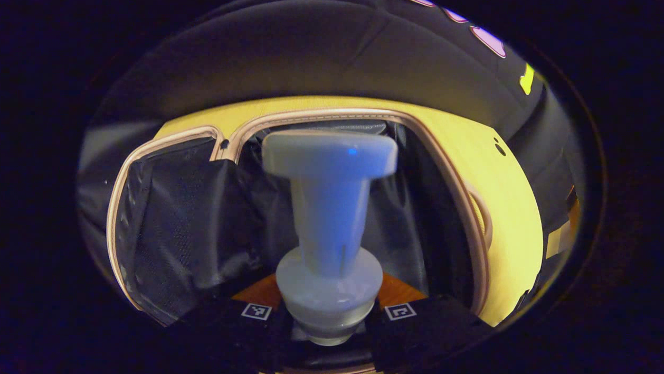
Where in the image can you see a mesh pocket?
(172,228)

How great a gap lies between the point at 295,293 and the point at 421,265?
154 mm

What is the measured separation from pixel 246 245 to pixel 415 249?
0.174 m

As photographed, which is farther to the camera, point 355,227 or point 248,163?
point 248,163

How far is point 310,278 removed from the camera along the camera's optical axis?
73mm

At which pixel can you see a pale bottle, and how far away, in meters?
(329, 219), 0.058 meters

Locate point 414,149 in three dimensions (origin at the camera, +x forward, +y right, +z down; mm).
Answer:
(191, 102, -53)

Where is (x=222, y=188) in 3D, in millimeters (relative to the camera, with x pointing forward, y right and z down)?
(126, -94, 1)

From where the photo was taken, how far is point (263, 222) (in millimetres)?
164

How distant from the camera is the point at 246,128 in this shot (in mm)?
165

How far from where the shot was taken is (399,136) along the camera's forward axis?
0.202 metres

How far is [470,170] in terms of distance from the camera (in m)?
0.268

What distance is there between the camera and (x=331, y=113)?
0.604ft

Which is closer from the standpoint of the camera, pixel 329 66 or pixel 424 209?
pixel 424 209

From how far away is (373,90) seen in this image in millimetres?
296

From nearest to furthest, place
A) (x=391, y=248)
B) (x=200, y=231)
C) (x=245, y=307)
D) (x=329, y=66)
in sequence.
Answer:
(x=245, y=307) → (x=200, y=231) → (x=391, y=248) → (x=329, y=66)

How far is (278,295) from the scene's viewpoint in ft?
0.271

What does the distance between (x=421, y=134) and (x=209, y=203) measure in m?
0.236

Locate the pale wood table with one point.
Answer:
(515, 219)

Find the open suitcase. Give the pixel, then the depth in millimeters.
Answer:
(457,171), 140 millimeters

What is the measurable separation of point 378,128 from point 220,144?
0.611ft
